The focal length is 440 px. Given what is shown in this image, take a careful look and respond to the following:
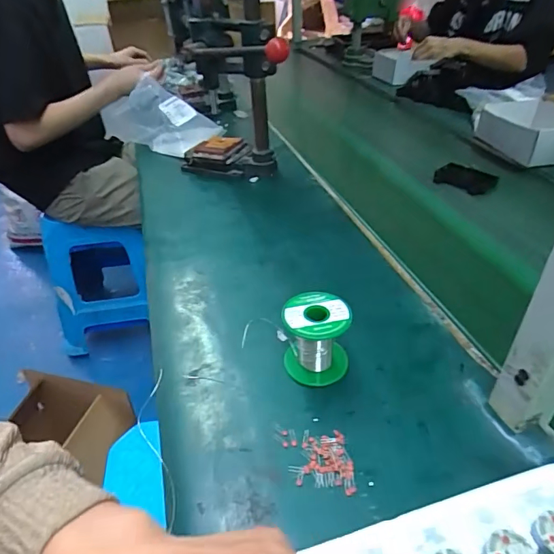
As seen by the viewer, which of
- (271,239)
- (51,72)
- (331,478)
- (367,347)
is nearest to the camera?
(331,478)

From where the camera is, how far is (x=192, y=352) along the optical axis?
508mm

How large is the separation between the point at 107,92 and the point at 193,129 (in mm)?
239

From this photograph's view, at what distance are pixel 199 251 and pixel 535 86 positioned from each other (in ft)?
3.194

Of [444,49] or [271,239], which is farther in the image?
[444,49]

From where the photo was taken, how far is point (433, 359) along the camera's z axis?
48.1 centimetres

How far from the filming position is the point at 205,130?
1.067 meters

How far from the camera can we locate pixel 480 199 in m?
0.807

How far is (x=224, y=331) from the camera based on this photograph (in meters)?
0.531

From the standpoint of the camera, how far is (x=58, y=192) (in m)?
1.138

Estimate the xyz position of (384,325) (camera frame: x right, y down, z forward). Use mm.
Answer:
(130, 59, 525)

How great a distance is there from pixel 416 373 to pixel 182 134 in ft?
2.706

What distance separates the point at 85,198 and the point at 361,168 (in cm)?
76.0

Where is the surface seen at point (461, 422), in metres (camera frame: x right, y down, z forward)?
(0.175, 0.138, 0.412)

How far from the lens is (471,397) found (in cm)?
43.5

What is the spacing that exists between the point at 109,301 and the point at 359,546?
49.95 inches

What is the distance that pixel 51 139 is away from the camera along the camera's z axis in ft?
3.435

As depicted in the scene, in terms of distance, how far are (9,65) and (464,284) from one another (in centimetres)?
103.1

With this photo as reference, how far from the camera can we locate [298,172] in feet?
2.998

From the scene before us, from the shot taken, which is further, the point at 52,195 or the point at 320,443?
the point at 52,195

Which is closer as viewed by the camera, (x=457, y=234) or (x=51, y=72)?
(x=457, y=234)

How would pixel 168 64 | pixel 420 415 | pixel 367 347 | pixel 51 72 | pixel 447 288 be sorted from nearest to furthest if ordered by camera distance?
pixel 420 415 < pixel 367 347 < pixel 447 288 < pixel 51 72 < pixel 168 64

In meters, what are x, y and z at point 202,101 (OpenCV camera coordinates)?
(-0.209, -0.493, 1.222)
